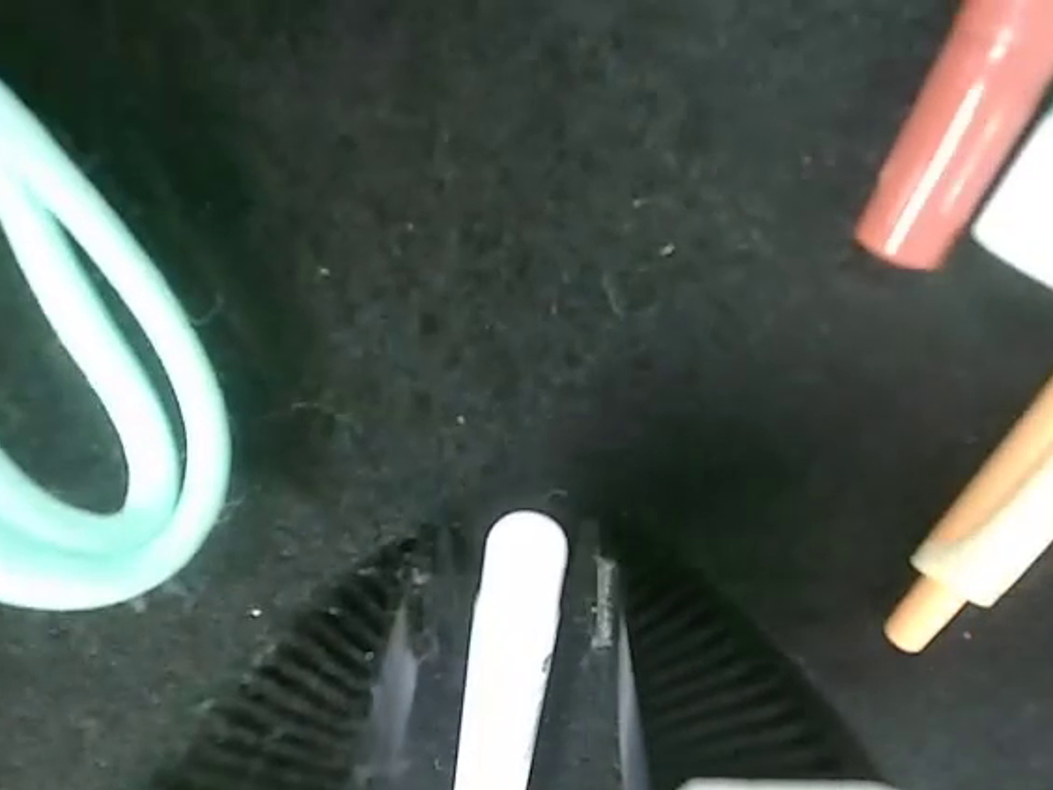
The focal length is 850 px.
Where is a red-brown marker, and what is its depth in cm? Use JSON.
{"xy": [962, 141], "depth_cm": 8.1}
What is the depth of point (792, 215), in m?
0.094
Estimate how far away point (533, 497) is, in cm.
11.9
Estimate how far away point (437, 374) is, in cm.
10.9
